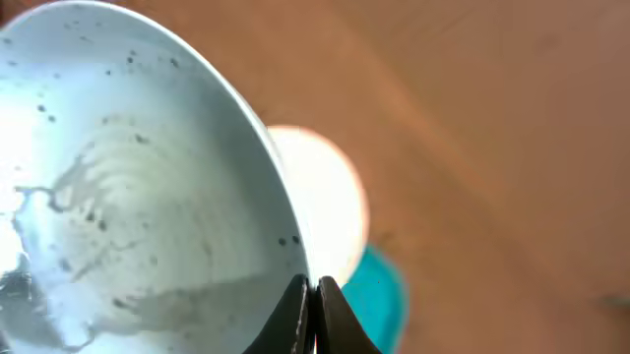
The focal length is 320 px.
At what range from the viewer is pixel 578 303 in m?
0.721

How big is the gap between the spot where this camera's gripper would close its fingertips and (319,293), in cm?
1.5

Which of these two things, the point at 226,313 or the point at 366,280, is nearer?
the point at 226,313

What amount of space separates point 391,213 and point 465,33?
0.927 ft

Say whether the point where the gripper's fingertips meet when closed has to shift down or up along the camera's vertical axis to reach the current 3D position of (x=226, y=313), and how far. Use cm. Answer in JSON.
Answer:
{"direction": "down", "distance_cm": 2.3}

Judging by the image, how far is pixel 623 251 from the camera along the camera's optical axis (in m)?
0.627

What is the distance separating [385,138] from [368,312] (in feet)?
0.841

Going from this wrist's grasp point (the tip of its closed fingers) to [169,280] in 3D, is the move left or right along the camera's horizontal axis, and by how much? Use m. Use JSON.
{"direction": "left", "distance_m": 0.062}

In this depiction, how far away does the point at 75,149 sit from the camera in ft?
0.479

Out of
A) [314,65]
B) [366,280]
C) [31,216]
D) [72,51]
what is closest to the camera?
[72,51]

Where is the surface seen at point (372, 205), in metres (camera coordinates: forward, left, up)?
(0.445, -0.084, -0.041)

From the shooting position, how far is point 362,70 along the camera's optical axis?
519mm

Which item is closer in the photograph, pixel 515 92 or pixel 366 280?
pixel 366 280

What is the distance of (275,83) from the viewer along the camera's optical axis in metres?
0.410

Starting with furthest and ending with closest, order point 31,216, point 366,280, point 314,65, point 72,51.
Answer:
1. point 314,65
2. point 366,280
3. point 31,216
4. point 72,51

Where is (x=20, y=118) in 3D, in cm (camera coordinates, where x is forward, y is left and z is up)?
(14.9, 13.7, 2.7)

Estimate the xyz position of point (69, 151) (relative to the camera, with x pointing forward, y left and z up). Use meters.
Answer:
(0.147, 0.113, 0.011)

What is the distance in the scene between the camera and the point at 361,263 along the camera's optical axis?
0.400 metres

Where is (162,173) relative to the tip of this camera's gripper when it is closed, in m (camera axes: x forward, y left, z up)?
(0.038, 0.062, 0.036)

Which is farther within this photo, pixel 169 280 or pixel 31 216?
pixel 31 216

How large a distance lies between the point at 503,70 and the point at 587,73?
100 millimetres

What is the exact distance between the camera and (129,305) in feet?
0.484

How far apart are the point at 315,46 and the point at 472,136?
13.04 inches

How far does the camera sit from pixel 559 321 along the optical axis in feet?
2.131

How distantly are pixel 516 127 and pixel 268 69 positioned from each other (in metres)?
0.421

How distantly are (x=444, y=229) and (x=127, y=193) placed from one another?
0.492 m

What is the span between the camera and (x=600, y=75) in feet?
1.402
